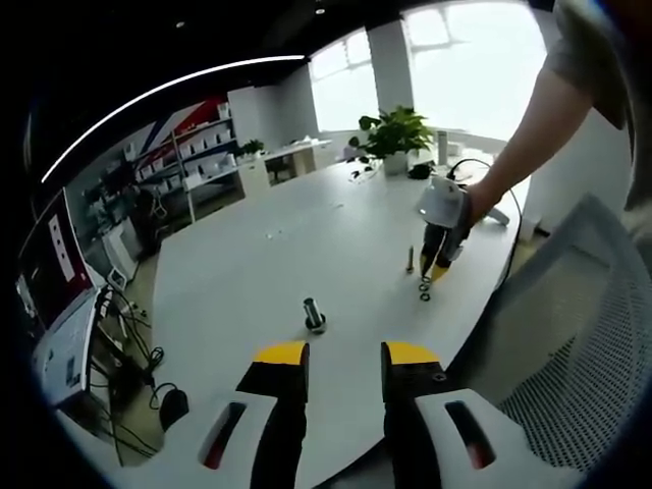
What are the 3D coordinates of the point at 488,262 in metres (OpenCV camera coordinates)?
(0.337, 0.031, 0.412)

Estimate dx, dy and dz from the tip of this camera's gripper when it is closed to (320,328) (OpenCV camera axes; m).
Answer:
(-0.032, 0.081, 0.213)

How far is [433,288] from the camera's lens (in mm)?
383

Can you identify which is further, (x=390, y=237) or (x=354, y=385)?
(x=390, y=237)

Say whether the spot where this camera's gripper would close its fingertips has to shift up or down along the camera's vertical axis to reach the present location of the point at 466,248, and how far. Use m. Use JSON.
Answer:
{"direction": "up", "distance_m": 0.052}

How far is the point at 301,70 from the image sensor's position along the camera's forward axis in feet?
11.853

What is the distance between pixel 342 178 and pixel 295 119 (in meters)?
4.612

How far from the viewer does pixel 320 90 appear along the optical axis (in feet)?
11.670

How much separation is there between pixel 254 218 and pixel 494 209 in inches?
33.92

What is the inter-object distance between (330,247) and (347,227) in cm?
10.3

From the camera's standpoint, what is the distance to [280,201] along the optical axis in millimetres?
934

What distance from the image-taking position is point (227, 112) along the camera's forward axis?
155.87 inches

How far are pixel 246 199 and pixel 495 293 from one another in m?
1.171

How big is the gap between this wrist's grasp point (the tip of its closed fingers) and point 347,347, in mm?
215

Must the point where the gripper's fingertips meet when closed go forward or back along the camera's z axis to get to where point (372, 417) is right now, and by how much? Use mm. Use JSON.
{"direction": "forward", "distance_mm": 90}

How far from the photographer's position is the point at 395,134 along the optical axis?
898 millimetres

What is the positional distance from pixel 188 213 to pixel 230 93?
317.5 cm

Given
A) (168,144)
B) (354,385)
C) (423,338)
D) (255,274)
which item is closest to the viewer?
(354,385)

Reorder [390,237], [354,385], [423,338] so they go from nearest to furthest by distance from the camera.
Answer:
[354,385], [423,338], [390,237]

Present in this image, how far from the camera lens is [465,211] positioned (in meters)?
0.304

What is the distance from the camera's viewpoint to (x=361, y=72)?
2691 mm

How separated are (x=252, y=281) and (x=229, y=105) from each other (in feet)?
18.542

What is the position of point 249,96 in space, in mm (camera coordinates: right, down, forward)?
(-2370, -3914, 4167)

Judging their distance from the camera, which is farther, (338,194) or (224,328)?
(338,194)

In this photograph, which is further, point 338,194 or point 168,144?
point 168,144

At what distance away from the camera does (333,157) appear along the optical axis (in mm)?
3297

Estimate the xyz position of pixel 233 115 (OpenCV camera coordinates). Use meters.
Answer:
(-2.672, -3.304, 4.143)
